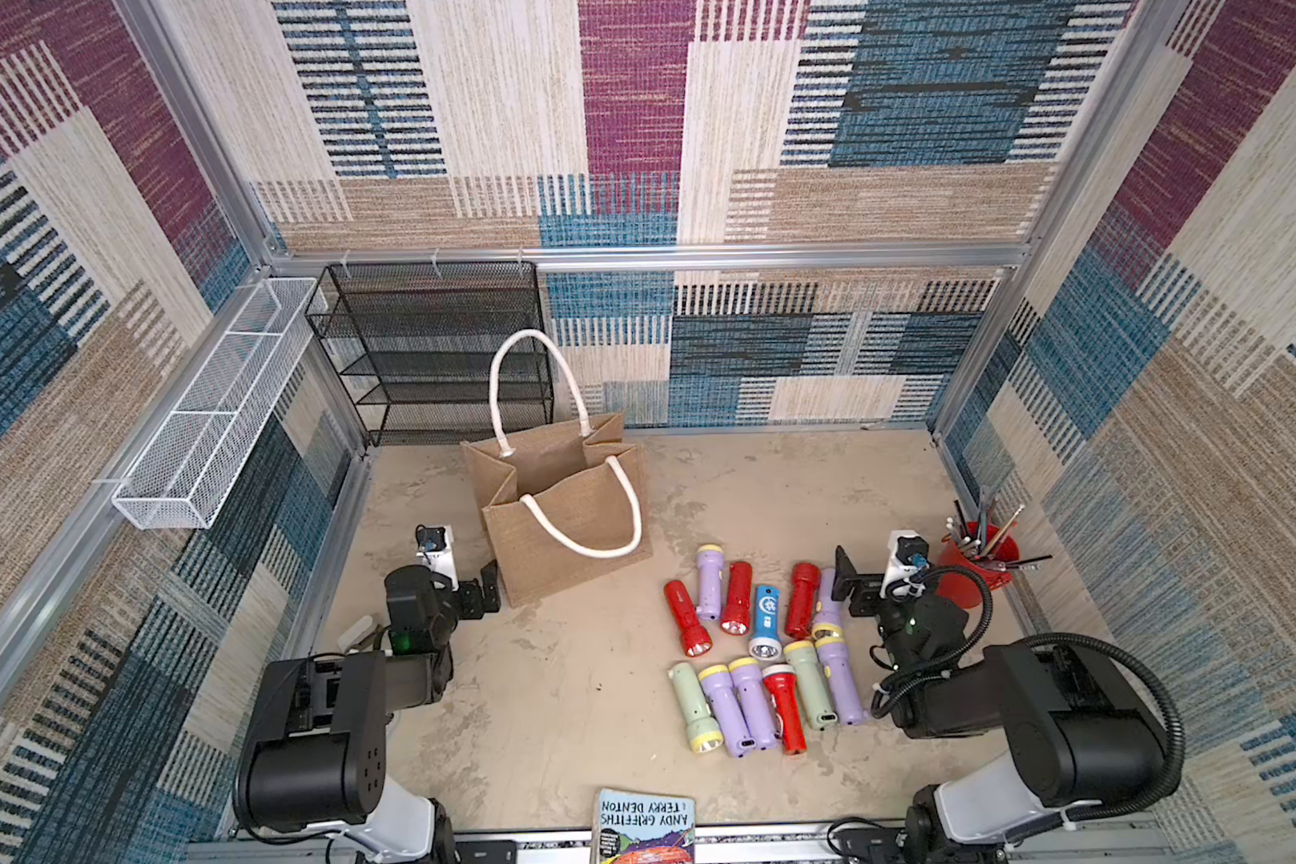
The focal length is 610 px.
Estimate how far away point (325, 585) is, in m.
1.042
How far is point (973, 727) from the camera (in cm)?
62.5
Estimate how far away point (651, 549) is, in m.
1.060
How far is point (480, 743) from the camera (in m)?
0.860
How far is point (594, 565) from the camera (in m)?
1.028
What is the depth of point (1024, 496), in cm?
102.3
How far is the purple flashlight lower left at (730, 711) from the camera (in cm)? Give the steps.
Actual span ≈ 12.8 cm
Edges: (711, 666), (748, 756)
Span in pixels = √((748 - 711)² + (756 - 666)²) = 97 px
Depth = focal length · actual span / span in pixels = 610 · 12.8 / 97 = 80.5 cm
